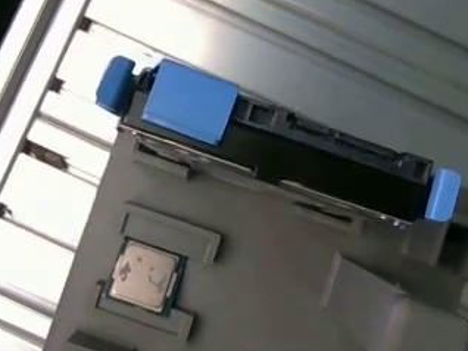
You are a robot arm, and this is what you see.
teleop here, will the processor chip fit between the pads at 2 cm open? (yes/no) No.
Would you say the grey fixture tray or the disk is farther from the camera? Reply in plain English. The more distant is the grey fixture tray.
